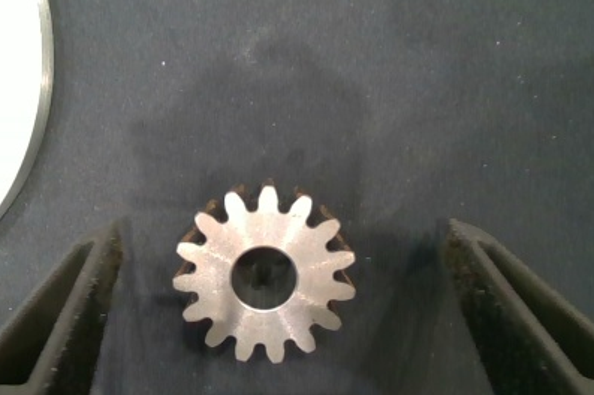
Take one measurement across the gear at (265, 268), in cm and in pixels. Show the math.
Physical span ~ 3.9 cm
Edges: (259, 343), (272, 188)
Span in pixels = sqrt((272 - 259)**2 + (343 - 188)**2) = 156 px
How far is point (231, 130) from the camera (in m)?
0.131
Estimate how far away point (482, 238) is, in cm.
11.6
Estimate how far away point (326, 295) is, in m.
0.119
